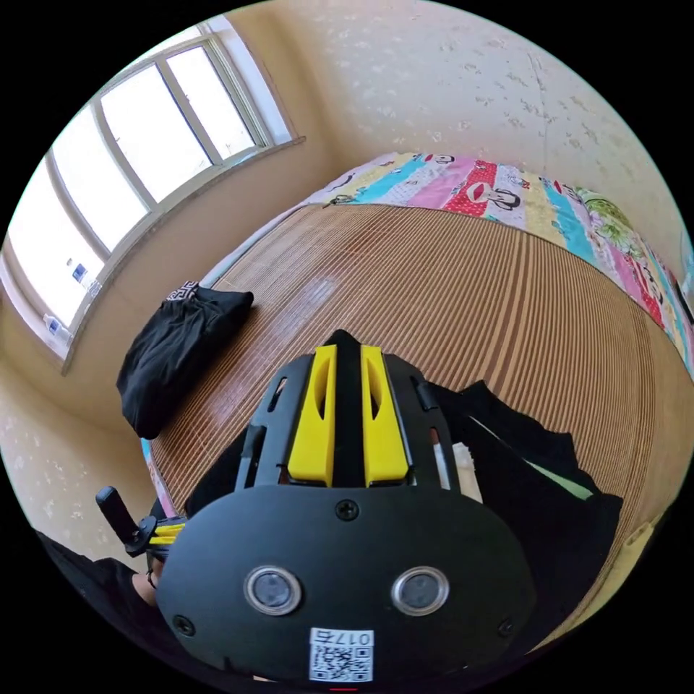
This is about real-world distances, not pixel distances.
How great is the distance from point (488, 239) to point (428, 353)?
0.327 meters

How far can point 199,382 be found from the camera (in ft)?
1.115

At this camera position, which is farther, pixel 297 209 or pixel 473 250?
pixel 297 209

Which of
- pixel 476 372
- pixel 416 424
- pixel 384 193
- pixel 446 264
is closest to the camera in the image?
pixel 416 424

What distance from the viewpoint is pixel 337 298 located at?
0.355m

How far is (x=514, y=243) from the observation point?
1.021 feet

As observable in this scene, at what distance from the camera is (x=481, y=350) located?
0.238 m

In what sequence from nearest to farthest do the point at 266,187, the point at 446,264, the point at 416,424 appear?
the point at 416,424, the point at 446,264, the point at 266,187

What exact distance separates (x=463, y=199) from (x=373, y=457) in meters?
0.714

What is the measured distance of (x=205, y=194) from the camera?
28.35 inches

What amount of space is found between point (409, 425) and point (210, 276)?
77.1 cm

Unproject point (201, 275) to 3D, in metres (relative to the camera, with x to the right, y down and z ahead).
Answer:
(-0.802, -0.436, 0.906)

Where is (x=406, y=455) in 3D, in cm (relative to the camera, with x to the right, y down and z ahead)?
(2.1, 3.5, 6.4)

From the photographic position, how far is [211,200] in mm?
758

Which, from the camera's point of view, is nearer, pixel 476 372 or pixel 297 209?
pixel 476 372

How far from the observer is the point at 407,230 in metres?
0.412

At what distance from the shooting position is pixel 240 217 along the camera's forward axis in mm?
913

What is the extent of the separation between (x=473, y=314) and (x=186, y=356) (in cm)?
49.2

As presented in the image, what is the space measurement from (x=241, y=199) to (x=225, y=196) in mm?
98

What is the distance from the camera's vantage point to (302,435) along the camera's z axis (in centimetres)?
7.0

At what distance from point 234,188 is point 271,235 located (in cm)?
67.2

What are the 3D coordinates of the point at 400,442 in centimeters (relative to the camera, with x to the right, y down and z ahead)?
(2.0, 3.2, 6.8)
